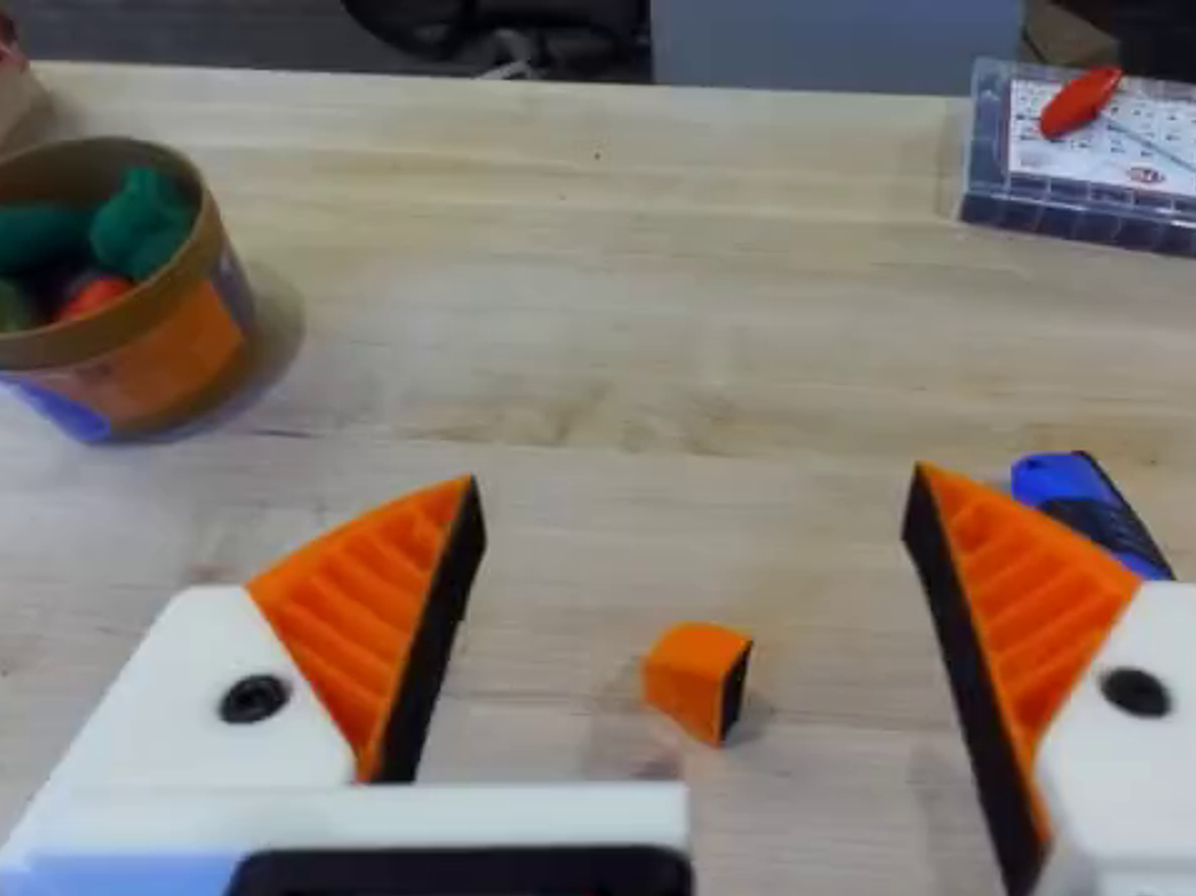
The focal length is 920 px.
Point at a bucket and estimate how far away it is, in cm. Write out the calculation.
Location: (123, 371)
Endpoints: (21, 153), (133, 437)
Size in the image = sqrt((133 - 21)**2 + (437 - 153)**2) = 305 px
Real size ~ 15.6 cm
Distance from the camera = focal length * real size / size in the image = 920 * 15.6 / 305 = 47.1 cm
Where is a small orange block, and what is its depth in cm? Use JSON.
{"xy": [696, 666], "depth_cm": 33.4}
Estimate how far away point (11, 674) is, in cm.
41.1
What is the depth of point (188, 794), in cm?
10.2
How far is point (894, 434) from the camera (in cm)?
48.8
